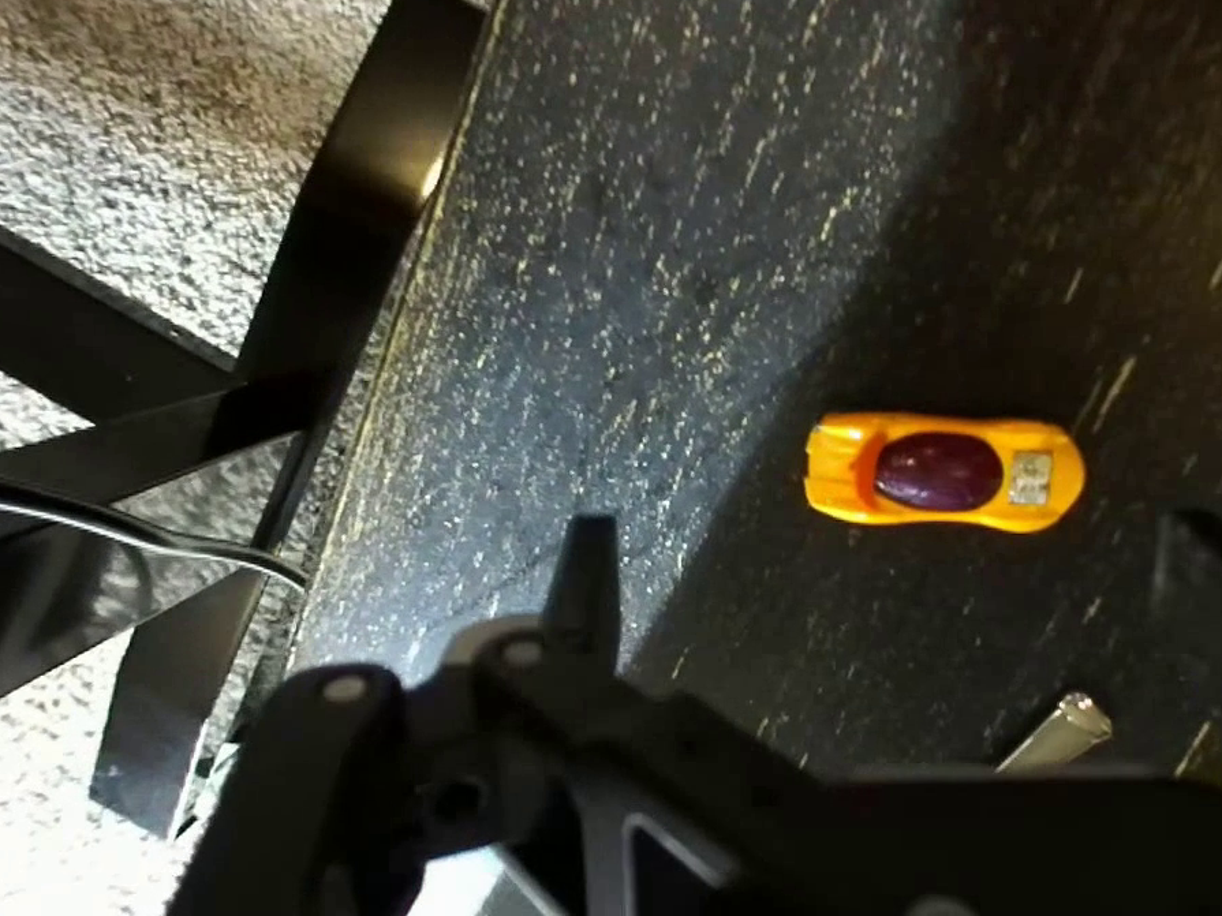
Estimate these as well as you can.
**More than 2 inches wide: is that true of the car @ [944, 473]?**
No

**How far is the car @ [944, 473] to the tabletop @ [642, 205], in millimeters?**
111 millimeters

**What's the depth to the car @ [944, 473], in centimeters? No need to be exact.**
26 centimeters

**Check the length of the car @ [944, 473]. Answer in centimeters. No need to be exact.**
7 centimeters

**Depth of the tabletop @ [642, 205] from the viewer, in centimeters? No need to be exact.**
28 centimeters

